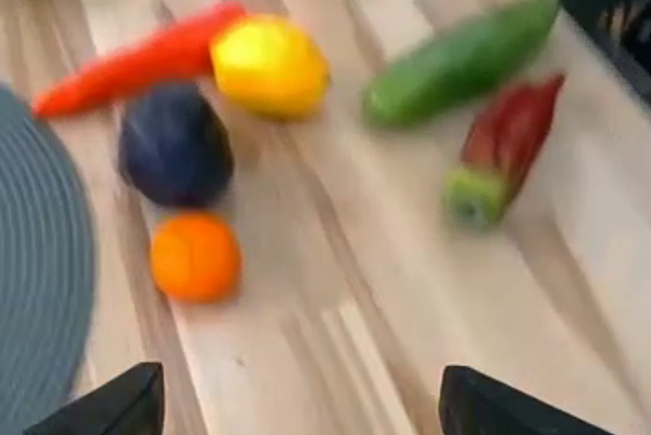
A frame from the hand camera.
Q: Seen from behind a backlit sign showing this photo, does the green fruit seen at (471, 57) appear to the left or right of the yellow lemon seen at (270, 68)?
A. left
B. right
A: A
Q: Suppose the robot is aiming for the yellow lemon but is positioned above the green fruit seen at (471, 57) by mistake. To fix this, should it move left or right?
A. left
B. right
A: A
